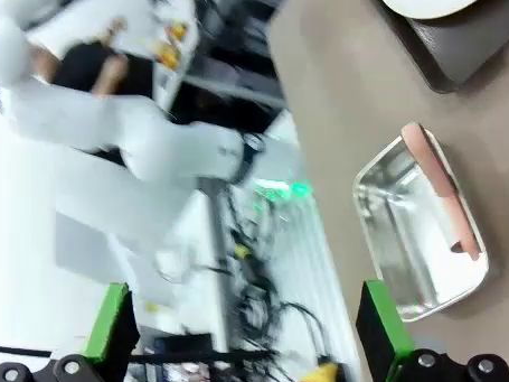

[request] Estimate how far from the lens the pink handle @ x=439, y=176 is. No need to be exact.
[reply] 13 inches
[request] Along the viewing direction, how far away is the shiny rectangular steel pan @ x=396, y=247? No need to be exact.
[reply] 18 inches
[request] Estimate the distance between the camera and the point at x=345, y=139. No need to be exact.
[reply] 23 inches
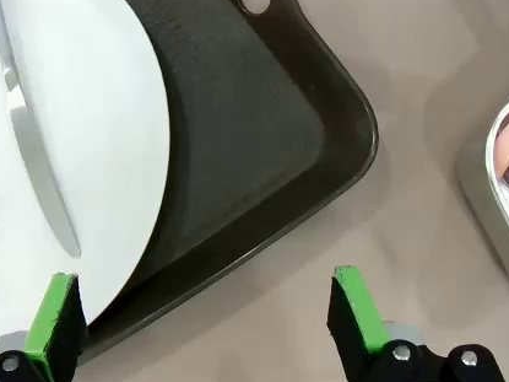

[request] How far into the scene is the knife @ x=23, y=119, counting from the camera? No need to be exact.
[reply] 9 inches
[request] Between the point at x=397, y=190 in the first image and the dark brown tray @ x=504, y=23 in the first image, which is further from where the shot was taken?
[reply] The point at x=397, y=190 in the first image
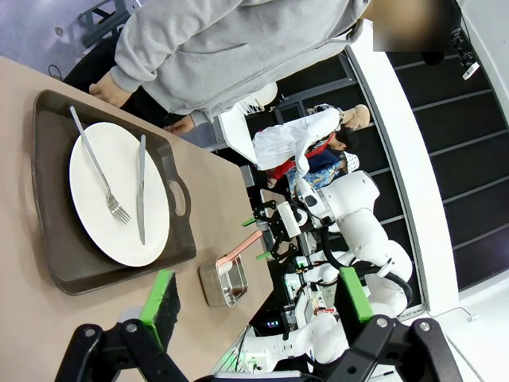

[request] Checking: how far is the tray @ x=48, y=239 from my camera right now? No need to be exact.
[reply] 12 inches
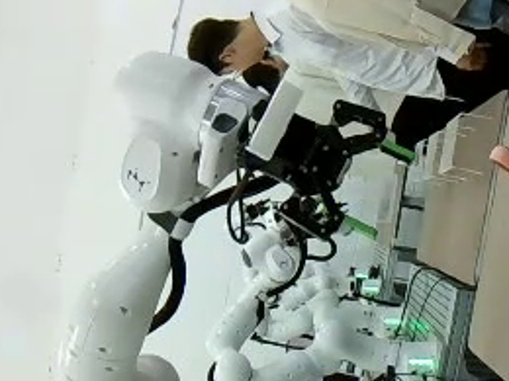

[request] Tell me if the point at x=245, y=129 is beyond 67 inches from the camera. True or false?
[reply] False
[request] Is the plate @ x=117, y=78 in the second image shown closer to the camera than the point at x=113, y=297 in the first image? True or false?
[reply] False
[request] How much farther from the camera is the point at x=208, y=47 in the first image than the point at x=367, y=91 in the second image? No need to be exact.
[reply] 63 inches
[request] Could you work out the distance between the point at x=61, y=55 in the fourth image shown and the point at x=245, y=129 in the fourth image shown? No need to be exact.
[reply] 164 inches
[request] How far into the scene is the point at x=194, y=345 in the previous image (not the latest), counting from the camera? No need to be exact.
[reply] 21 inches
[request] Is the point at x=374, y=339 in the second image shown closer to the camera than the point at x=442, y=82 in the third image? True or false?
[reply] True
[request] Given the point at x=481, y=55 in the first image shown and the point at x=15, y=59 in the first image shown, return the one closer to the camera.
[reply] The point at x=481, y=55 in the first image shown
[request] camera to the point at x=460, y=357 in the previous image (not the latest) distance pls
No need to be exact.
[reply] 91 inches
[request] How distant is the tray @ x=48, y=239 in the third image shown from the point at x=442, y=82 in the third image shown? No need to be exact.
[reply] 212 inches
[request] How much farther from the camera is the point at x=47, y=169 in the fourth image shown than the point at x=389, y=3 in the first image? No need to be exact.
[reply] 161 inches
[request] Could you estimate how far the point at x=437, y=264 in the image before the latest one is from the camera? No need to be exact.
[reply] 148 inches
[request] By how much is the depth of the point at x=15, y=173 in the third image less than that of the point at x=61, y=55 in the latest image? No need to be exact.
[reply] 170 inches
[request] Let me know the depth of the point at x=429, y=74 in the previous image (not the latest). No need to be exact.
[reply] 158 inches
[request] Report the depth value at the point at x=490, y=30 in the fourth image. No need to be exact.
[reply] 76 inches
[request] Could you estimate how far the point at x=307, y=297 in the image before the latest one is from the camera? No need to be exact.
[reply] 99 inches
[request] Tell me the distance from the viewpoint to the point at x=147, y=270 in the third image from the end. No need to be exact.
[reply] 9 inches
